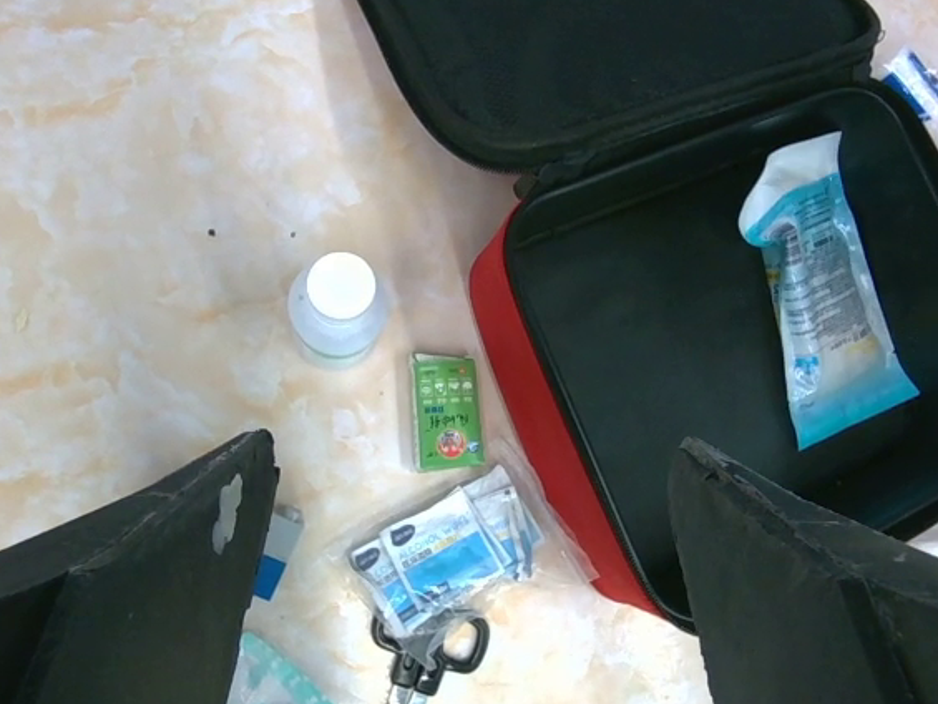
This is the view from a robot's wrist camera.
If arms enter from the left and right edges of the photo and the nearer arm always does the grasp, should the left arm take the kit? Answer: no
If the arm is centered on the white bottle at <337, 304> and needs to be centered on the gauze pack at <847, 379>, does it move left or right in the camera view? Answer: right
Sweeping your gaze up the frame from its lower edge, which would you notice first, the kit or the gauze pack? Answer: the gauze pack
In a swap of the white bottle at <337, 304> and the kit, is the white bottle at <337, 304>'s trip across the image toward the right or left? Answer: right
Which half, top or bottom, does the gauze pack occupy after the frame is given a three-quarter turn clockwise? Answer: top
Picture a shutter sliding up over the image from the bottom. Which gets covered first: the white bottle at <337, 304> or the kit? Answer: the white bottle
